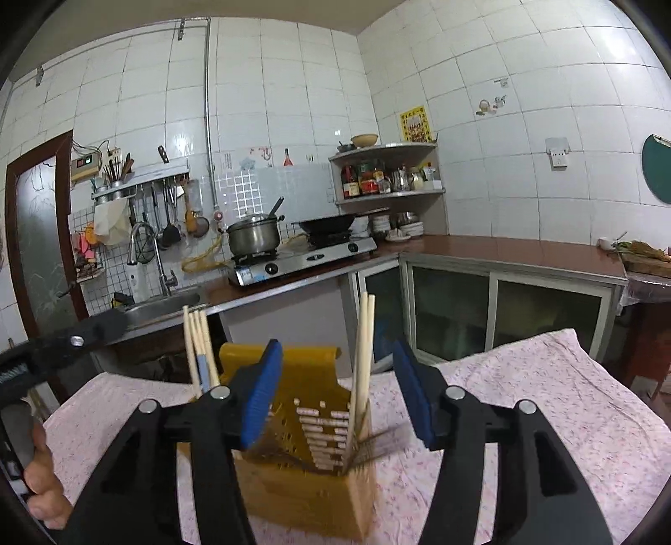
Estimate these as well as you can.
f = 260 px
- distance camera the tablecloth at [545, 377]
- I'd estimate 0.9 feet.
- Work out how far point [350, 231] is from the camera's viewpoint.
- About 4.6 feet from the camera.
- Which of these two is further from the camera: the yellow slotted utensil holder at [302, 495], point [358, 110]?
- Point [358, 110].
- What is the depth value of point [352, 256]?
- Its depth is about 4.2 feet.
